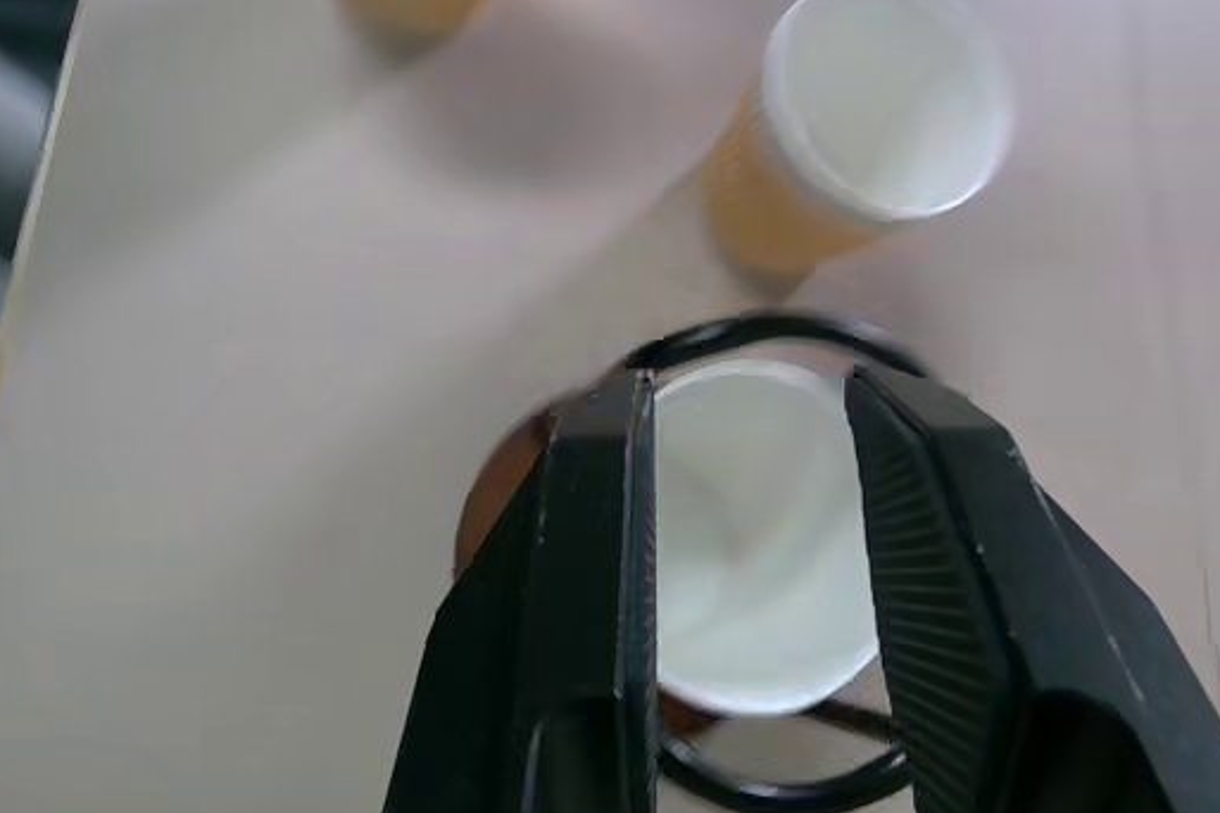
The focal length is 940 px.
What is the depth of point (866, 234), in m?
0.271
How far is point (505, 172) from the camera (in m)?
0.307
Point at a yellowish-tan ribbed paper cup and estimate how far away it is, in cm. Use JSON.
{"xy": [897, 141], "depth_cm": 28.4}
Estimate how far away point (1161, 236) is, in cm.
38.6
